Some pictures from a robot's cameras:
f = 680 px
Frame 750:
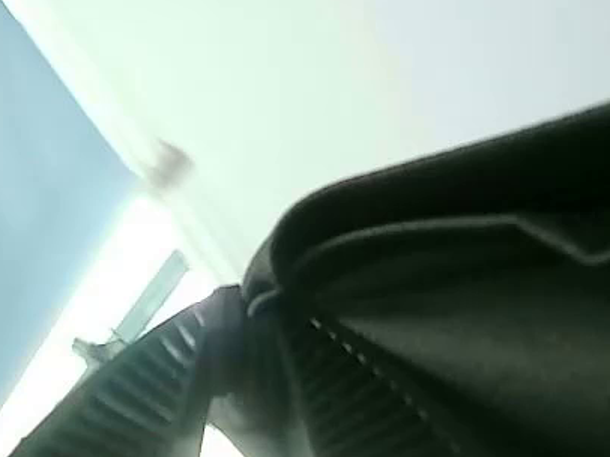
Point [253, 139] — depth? About 66.7 cm
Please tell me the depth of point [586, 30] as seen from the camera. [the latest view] About 48.5 cm
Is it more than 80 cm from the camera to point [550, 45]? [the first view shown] Nope
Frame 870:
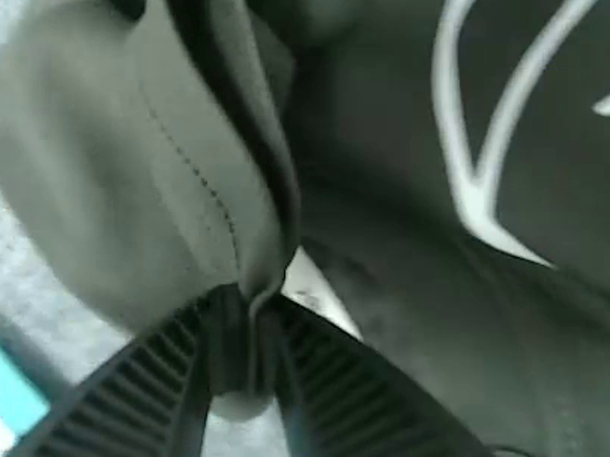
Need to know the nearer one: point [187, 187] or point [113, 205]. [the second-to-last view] Point [187, 187]
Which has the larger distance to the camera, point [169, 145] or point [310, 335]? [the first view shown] Point [169, 145]
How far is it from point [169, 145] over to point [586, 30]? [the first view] About 43.1 cm
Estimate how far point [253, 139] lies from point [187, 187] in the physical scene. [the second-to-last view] About 10.2 cm
